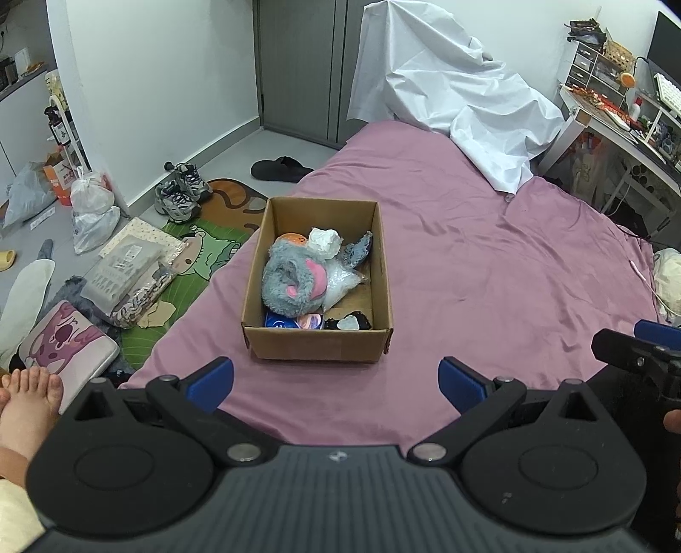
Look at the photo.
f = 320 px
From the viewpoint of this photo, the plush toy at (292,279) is thirty-seven centimetres away.
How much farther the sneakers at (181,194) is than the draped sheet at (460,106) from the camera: thirty-six centimetres.
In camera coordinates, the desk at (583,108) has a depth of fifty centimetres.
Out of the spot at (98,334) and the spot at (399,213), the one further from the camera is the spot at (98,334).
